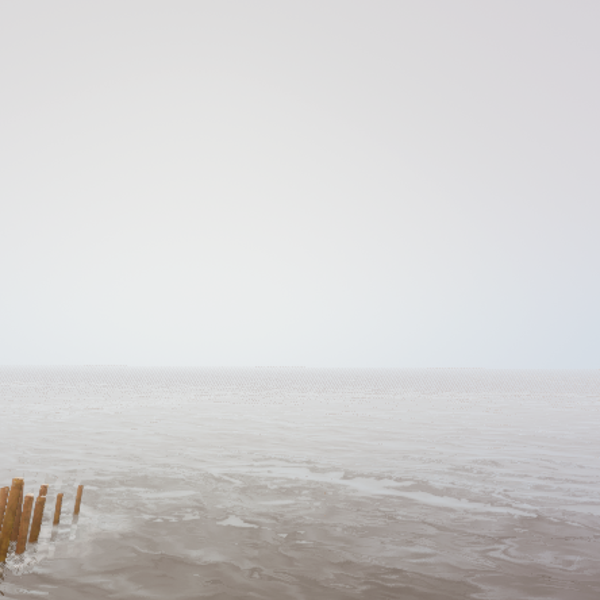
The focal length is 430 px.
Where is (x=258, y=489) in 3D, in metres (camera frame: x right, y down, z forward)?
(-2.27, 9.41, 22.55)

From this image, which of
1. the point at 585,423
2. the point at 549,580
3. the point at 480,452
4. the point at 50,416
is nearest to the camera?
the point at 549,580

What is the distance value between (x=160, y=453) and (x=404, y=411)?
4023 cm

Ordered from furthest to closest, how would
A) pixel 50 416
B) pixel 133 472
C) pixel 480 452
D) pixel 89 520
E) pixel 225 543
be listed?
pixel 50 416 > pixel 480 452 > pixel 133 472 > pixel 89 520 > pixel 225 543

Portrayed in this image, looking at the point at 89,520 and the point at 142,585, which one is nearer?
the point at 142,585

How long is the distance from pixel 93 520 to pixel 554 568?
16.2 meters

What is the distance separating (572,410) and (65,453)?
2666 inches

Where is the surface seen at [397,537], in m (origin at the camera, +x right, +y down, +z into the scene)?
(3.38, 8.55, 17.17)

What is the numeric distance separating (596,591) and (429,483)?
11.4 metres

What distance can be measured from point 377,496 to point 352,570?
8.24 meters

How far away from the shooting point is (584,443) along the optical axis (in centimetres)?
3912

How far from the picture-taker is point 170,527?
1703cm

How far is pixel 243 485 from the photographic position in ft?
76.1

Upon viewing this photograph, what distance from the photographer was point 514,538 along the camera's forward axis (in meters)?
17.6

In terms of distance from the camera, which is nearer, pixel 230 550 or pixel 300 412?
pixel 230 550

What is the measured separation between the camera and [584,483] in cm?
2614

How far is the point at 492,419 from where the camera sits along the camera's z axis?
181 feet

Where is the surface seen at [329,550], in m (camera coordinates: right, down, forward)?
(0.82, 8.37, 15.67)

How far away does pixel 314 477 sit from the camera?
997 inches

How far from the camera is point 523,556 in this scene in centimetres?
1605

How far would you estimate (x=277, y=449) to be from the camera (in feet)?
109

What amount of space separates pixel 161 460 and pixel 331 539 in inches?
622

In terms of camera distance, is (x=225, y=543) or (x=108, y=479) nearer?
(x=225, y=543)
